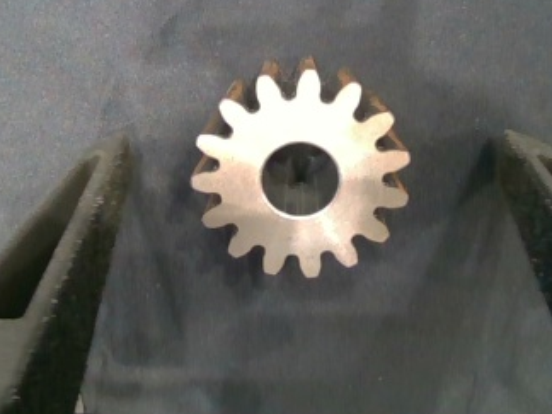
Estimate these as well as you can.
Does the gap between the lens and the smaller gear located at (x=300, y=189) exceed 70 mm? yes
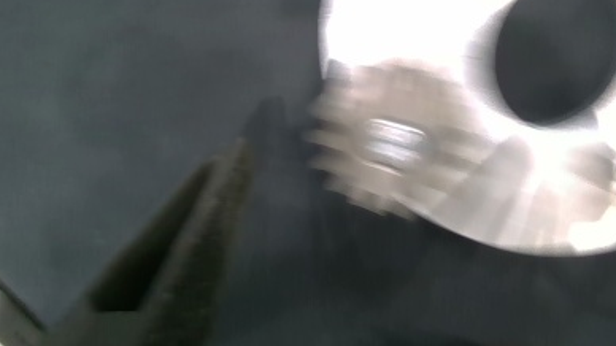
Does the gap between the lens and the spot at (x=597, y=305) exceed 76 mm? yes
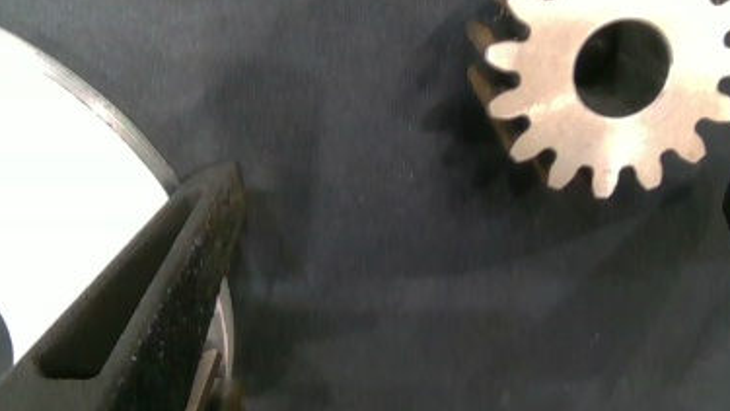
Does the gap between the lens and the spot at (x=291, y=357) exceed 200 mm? no
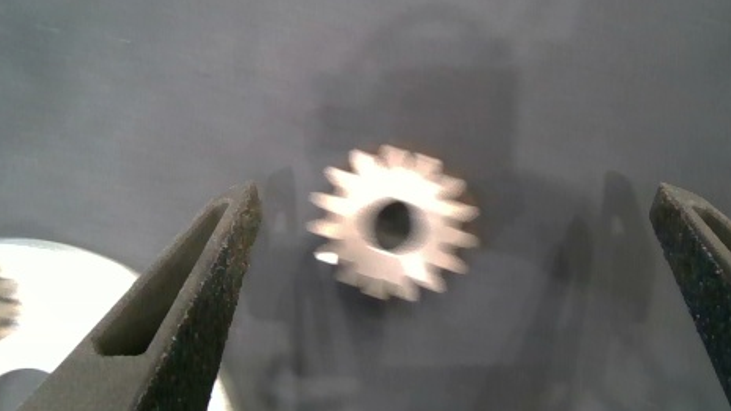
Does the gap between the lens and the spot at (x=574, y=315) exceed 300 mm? no
